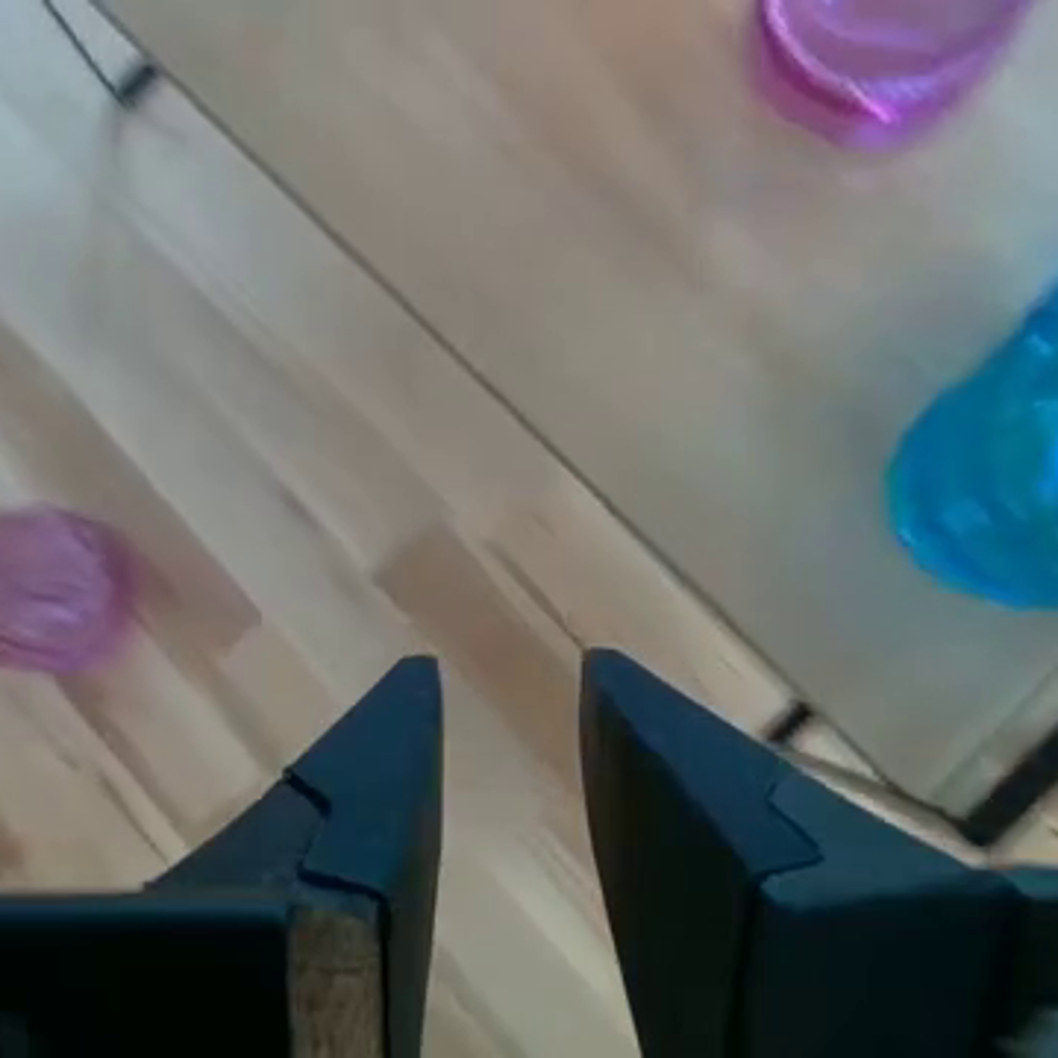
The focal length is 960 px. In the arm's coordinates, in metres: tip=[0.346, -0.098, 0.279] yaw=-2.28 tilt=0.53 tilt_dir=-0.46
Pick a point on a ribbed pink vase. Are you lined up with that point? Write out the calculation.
Ribbed pink vase: pixel (13, 583)
Spot straight below the gripper: (548, 679)
Offset right in the image ≈ -0.188 m
Offset up in the image ≈ 0.032 m
Image right, in the arm's axes = (cos(yaw), sin(yaw)) = (cos(-2.28), sin(-2.28)) = (-0.651, -0.759)
Image up, in the arm's axes = (-sin(yaw), cos(yaw)) = (0.759, -0.651)
Move = offset right * image right + offset up * image up = -0.188 * (-0.651, -0.759) + 0.032 * (0.759, -0.651) = (0.147, 0.122) m
Goal = tip + move = (0.346, -0.098) + (0.147, 0.122) = (0.493, 0.024) m
Distance to move = sqrt(0.147^2 + 0.122^2) = 0.191 m
Lined up (within 0.02 m)? 0.191 >= 0.02, so no
